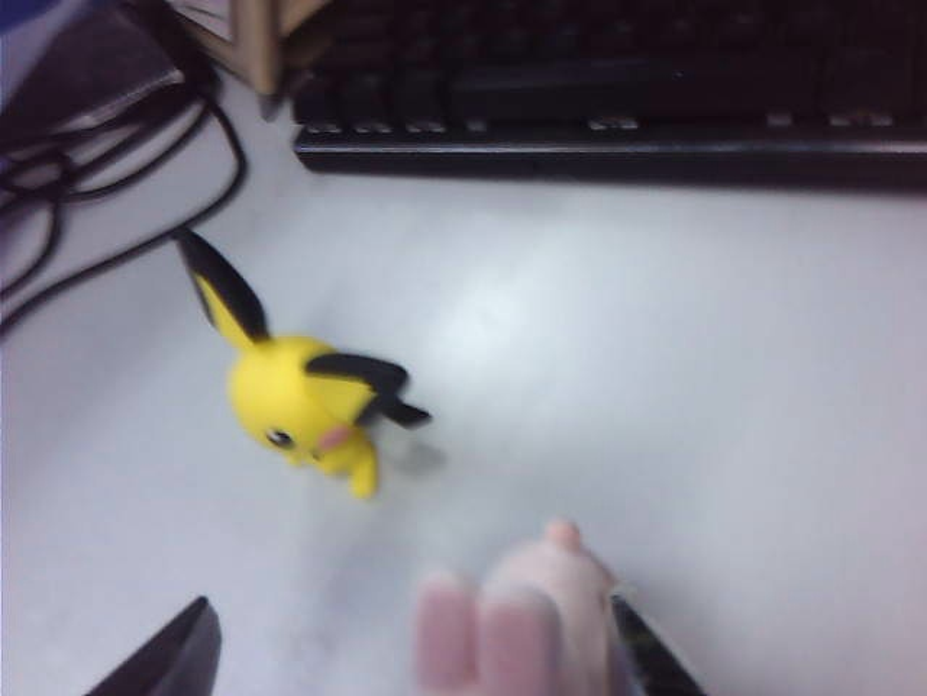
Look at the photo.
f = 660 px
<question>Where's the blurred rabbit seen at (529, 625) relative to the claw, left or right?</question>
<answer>right</answer>
